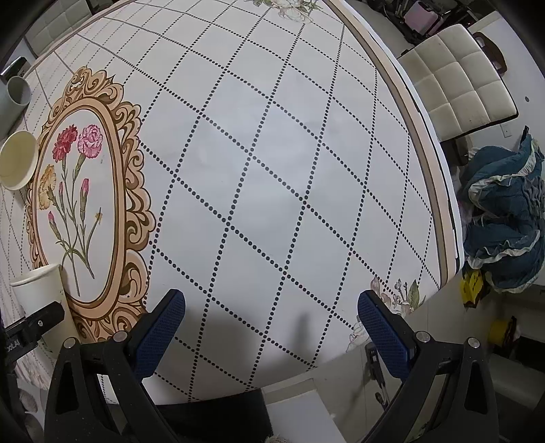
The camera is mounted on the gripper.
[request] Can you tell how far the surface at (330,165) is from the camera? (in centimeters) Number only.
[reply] 18.4
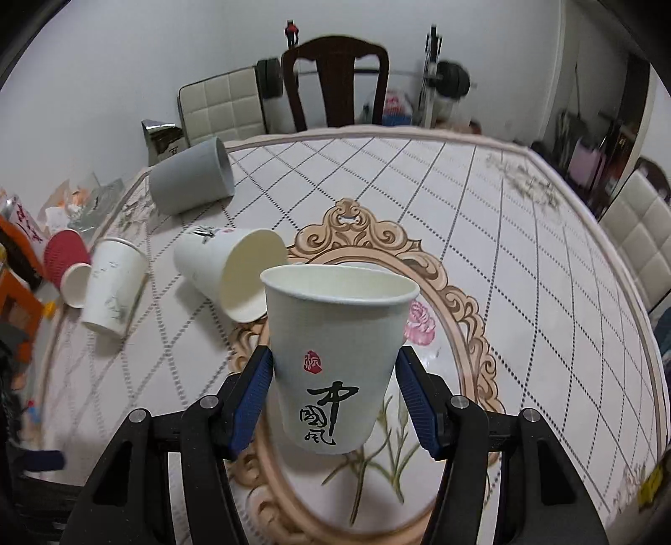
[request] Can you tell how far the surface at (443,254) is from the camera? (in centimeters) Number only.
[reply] 23.9
